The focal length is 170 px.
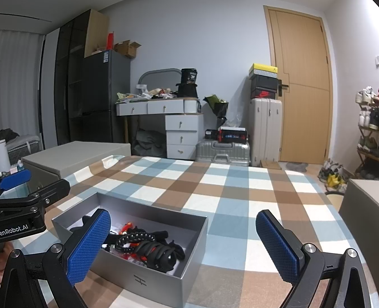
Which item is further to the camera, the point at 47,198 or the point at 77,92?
the point at 77,92

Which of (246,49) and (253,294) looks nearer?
(253,294)

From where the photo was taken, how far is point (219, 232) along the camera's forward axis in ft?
0.832

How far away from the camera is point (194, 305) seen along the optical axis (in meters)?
0.129

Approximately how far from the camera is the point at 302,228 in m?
0.236

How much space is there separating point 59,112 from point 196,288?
9.737ft

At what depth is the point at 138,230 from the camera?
0.722 feet

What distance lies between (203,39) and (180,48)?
33.1 cm

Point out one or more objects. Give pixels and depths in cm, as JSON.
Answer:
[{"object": "open grey box", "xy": [150, 282], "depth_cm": 12.0}]

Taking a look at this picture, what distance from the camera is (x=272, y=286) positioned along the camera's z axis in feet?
0.465

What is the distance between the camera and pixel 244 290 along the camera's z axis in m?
0.142

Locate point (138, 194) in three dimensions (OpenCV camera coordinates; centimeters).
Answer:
(-11.6, 9.1, 37.9)

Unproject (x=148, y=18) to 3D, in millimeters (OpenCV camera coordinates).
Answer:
(-579, -1982, 1911)

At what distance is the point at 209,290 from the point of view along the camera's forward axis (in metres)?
0.149

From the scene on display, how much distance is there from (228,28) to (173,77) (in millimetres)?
990

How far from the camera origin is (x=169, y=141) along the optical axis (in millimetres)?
1816

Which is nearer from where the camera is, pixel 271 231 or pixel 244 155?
pixel 271 231

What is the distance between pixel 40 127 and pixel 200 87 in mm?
2787
